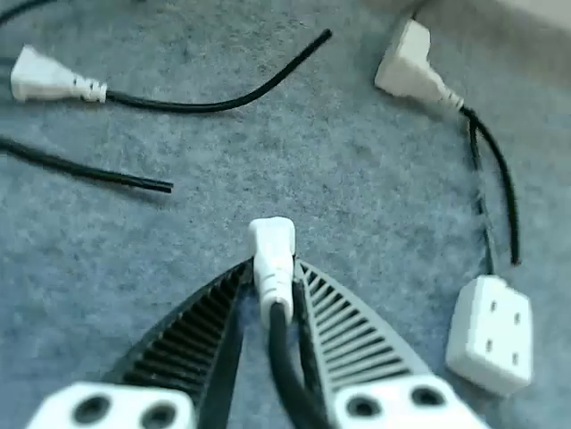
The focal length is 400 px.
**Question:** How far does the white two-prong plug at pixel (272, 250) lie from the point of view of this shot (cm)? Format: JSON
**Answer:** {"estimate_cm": 12.2}

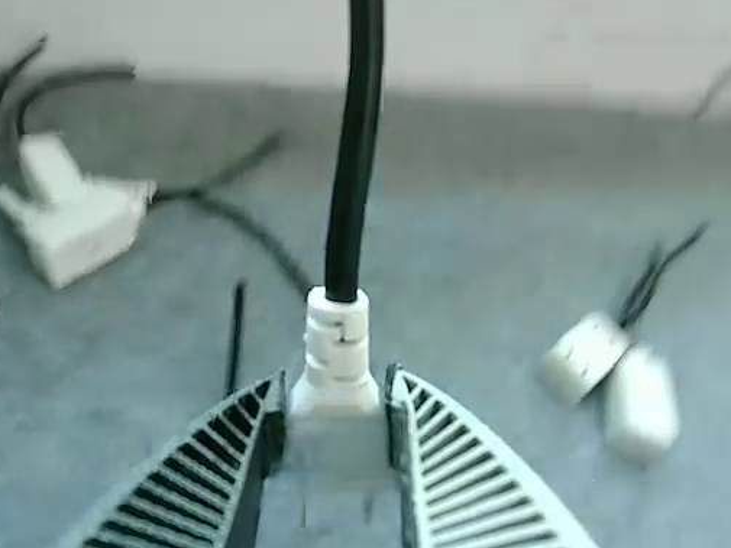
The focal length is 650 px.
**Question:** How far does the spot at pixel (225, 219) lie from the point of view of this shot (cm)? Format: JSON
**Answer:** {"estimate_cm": 37.3}

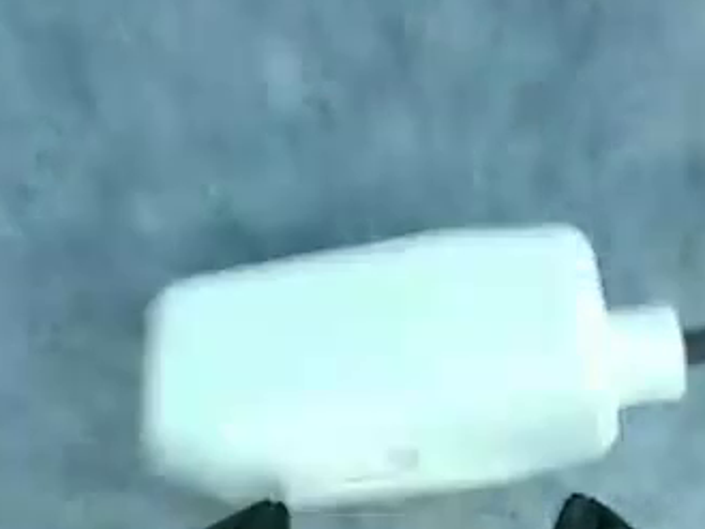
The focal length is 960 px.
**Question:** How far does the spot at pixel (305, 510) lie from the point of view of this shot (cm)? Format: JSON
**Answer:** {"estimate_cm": 13.0}

